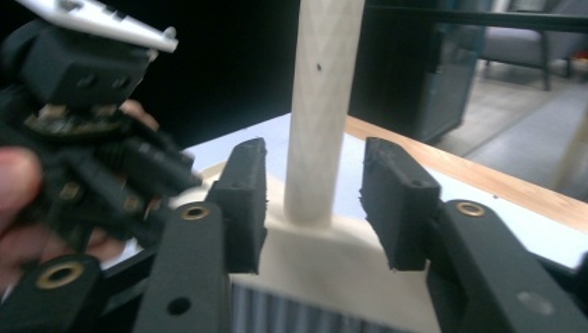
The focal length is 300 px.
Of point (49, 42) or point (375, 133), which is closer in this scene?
point (49, 42)

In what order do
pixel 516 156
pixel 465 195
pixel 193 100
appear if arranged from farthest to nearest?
pixel 516 156, pixel 193 100, pixel 465 195

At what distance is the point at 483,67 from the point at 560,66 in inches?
26.95

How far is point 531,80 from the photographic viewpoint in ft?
10.169

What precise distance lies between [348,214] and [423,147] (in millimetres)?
244

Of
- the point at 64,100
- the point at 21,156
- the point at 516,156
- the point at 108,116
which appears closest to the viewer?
the point at 21,156

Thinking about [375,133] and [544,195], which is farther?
[375,133]

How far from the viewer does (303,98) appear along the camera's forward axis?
0.309 feet

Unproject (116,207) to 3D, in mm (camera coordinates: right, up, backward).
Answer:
(-72, -17, -123)

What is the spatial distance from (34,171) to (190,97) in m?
0.657

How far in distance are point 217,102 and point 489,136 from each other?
1.971 m

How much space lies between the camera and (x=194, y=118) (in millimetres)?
762

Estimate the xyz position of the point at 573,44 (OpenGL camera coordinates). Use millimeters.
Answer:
(2676, 1173, -2909)

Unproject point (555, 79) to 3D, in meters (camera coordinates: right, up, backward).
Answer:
(2.688, 0.900, -3.113)

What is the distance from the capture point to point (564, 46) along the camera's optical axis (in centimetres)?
283.0

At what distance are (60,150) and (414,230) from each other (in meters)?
0.154

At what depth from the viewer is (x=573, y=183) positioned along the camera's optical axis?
131.3cm

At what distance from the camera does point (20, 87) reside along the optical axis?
138 mm

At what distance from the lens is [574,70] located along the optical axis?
313.8 cm

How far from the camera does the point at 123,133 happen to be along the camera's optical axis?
0.566ft

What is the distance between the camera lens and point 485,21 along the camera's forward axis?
3.025 feet

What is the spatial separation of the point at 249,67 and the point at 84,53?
0.732 m

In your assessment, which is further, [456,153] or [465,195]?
[456,153]
